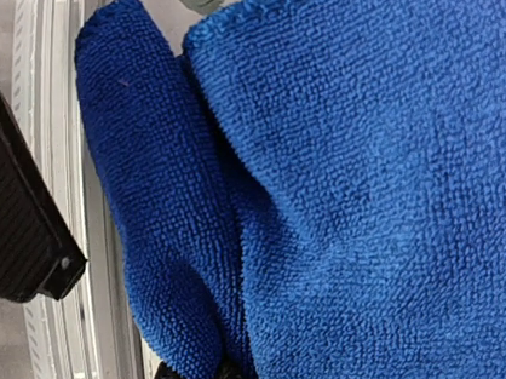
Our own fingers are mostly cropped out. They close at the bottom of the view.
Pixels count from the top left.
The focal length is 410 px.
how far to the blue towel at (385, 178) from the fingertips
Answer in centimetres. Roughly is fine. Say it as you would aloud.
six centimetres
